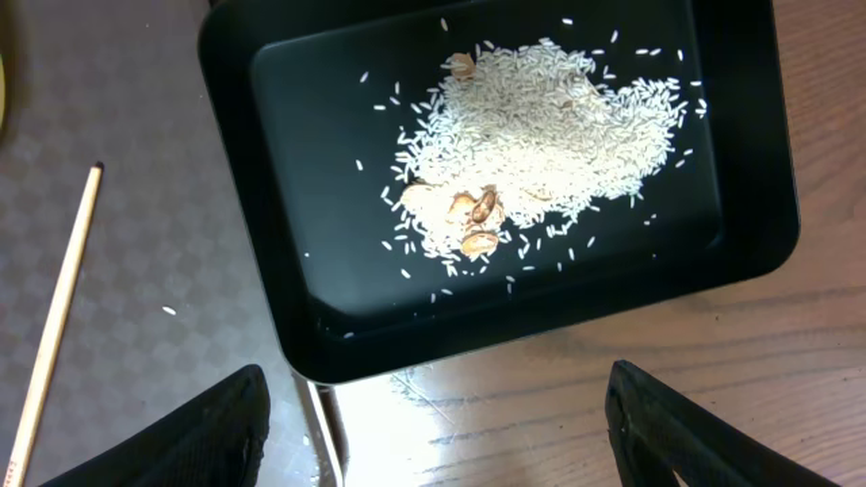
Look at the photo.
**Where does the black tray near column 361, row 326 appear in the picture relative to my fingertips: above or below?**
In the picture, the black tray near column 361, row 326 is above the fingertips.

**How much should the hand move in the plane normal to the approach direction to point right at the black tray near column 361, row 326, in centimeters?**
The gripper should go 3.9 cm left and 7.8 cm down.

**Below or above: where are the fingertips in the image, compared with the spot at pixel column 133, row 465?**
In the image, the fingertips are above the spot at pixel column 133, row 465.

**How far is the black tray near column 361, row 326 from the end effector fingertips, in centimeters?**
That's about 16.3 cm.

